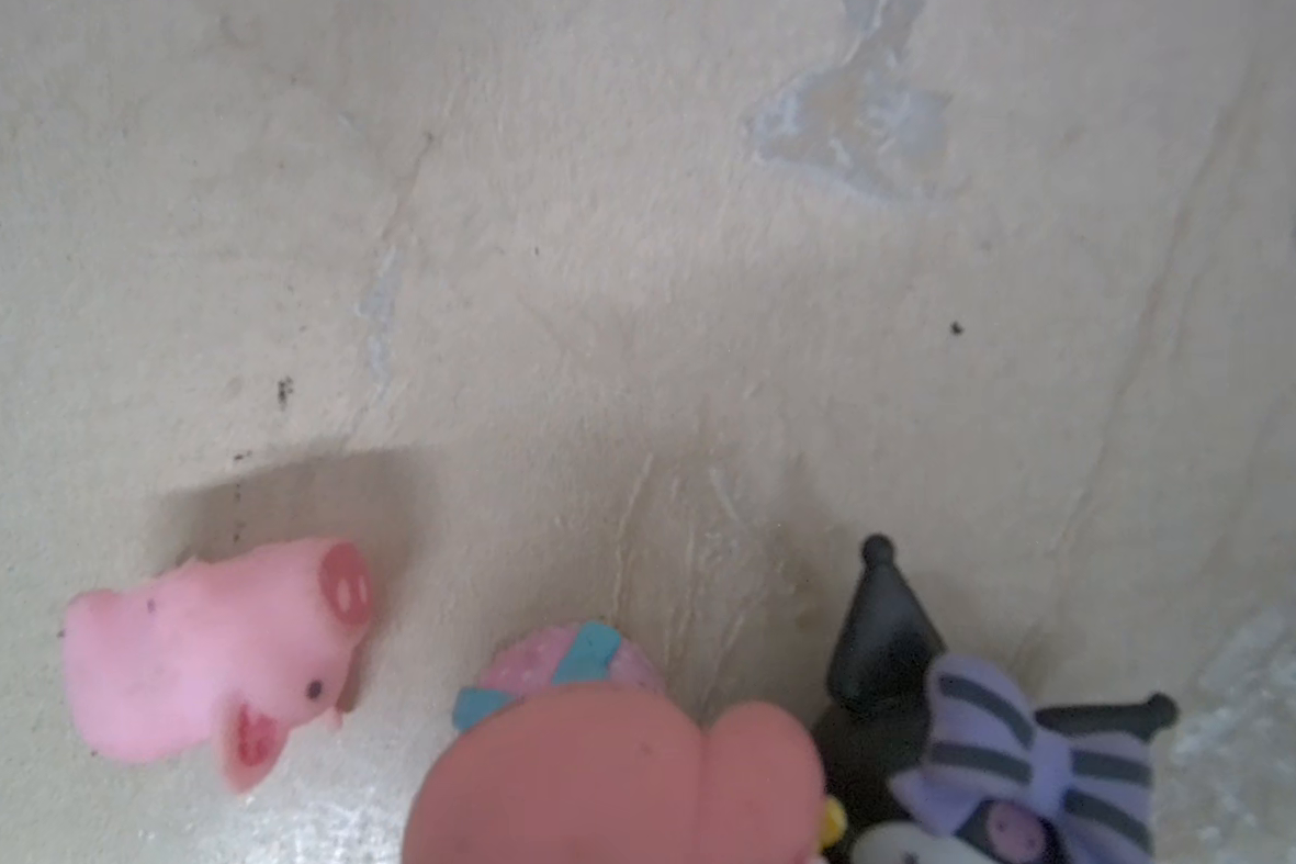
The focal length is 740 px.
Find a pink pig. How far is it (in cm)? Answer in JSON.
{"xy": [212, 662], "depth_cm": 10.1}
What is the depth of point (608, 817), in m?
0.078
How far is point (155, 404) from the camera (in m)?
0.130
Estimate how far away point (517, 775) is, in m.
0.081
